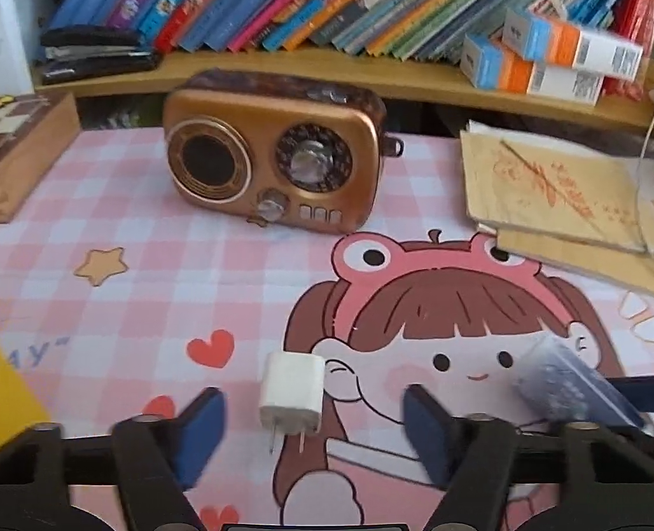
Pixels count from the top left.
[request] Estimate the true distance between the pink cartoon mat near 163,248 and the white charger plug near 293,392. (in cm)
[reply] 14.7 centimetres
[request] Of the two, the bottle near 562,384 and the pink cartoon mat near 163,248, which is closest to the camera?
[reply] the bottle
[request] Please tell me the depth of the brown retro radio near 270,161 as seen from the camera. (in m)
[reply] 0.276 metres
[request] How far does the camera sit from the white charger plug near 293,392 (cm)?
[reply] 19.4 centimetres
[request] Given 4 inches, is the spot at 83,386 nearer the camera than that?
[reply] nope
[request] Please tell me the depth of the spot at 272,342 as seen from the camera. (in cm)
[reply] 24.3 centimetres
